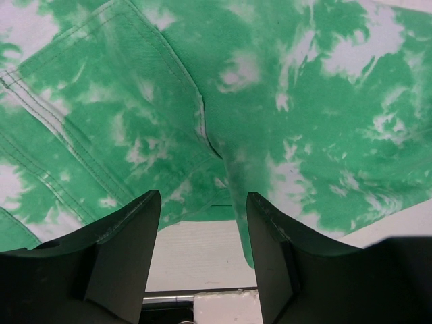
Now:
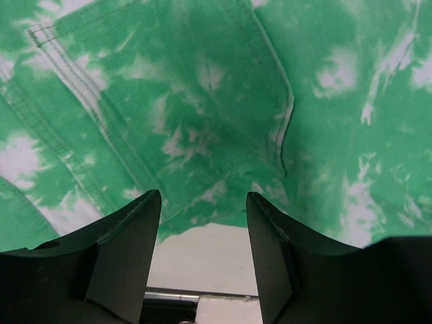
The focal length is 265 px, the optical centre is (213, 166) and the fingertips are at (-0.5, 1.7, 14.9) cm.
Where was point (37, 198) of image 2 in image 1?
[24, 216]
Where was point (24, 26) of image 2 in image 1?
out of view
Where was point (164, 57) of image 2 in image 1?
[114, 81]
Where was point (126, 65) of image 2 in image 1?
[83, 92]
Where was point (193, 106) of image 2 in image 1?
[147, 118]
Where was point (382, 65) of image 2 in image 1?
[287, 60]
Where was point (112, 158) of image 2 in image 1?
[83, 172]
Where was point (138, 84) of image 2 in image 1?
[96, 107]
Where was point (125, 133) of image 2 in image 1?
[90, 149]
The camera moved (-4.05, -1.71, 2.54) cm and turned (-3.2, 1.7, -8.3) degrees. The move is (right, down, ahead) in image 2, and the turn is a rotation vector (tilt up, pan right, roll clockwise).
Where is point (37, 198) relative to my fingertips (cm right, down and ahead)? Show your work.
Match in image 1: (24, 216)
Lens distortion: small
With the camera's turn undone = (24, 216) rotated by (3.2, -1.7, 8.3) degrees = (9, 173)
Shift in x = 9 - 37 = -28 px
Pixels from centre = 9 - 213 = -204 px
Depth = (focal length * move right - pixels from centre * move ahead) / shift = (265 * (-4.05) - (-204) * 2.54) / (-28) = (-1073.25 - (-518.16)) / (-28) = -555.09 / (-28) = 19.8 cm
Right of the camera: about -13.4 cm
Down from the camera: about 2.4 cm
Offset = (right, down, depth) - fingertips = (-13.4, 2.4, 19.8) - (-0.5, 1.7, 14.9) = (-12.9, 0.7, 4.9) cm
Between the fingers? no
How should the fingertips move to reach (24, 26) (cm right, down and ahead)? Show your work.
Match in image 1: out of view, so can't triangulate
Depth by eye: about 15.3 cm
Right of the camera: about -11.1 cm
Down from the camera: about -8.2 cm
Offset = (right, down, depth) - fingertips = (-11.1, -8.2, 15.3) - (-0.5, 1.7, 14.9) = (-10.6, -9.9, 0.4) cm
Between the fingers? no
